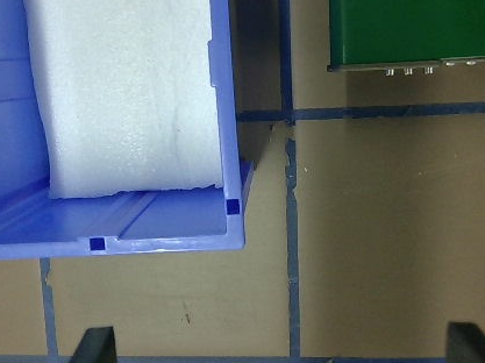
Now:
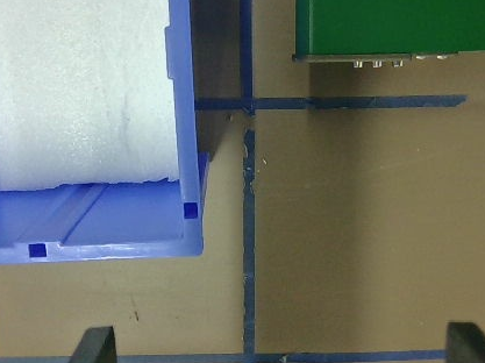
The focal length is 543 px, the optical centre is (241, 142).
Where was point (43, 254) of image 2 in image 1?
[102, 247]
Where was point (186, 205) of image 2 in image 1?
[229, 201]
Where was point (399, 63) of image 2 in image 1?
[429, 70]
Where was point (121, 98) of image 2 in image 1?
[172, 111]
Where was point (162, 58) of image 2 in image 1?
[208, 74]
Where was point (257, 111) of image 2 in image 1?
[298, 121]
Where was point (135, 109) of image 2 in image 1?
[184, 121]
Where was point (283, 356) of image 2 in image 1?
[329, 360]
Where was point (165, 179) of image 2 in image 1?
[212, 186]
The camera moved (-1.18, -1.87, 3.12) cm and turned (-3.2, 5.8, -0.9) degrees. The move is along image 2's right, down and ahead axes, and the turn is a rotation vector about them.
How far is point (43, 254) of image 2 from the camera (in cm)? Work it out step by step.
Match in image 1: (102, 247)
Lens distortion: small
Corrected for the turn = (102, 247) rotated by (3.2, -5.8, 0.9) degrees = (42, 216)
Shift in y = 216 - 254 = -38 px
Pixels from centre = 216 - 142 = 74 px
Depth = (focal length * move down - pixels from centre * move ahead) / shift = (543 * (-1.87) - 74 * 3.12) / (-38) = (-1015.41 - 230.88) / (-38) = -1246.29 / (-38) = 32.8 cm
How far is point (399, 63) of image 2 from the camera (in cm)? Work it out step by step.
Match in image 1: (429, 70)
Lens distortion: small
Corrected for the turn = (429, 70) rotated by (3.2, -5.8, 0.9) degrees = (372, 44)
Shift in x = 372 - 399 = -27 px
Pixels from centre = 372 - 241 = 131 px
Depth = (focal length * move right - pixels from centre * move ahead) / shift = (543 * (-1.18) - 131 * 3.12) / (-27) = (-640.74 - 408.72) / (-27) = -1049.46 / (-27) = 38.9 cm
